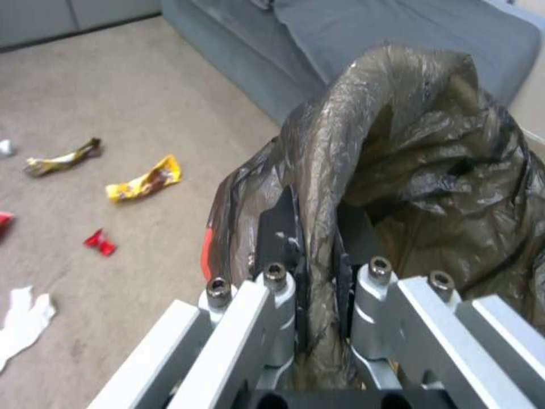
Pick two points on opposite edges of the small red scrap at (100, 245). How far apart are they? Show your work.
Real size ≈ 6.3 cm
Edges: (92, 235), (109, 255)
Size in the image = √((109 - 92)² + (255 - 235)²) = 26 px
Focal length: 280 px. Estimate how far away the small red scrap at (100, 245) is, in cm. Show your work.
Depth = focal length · real size / size in the image = 280 · 6.3 / 26 = 67.8 cm
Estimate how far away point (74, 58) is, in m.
1.197
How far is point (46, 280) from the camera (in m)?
0.613
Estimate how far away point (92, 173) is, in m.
0.808
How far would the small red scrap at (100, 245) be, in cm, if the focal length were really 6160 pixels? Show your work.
Depth = focal length · real size / size in the image = 6160 · 6.3 / 26 = 1492.6 cm
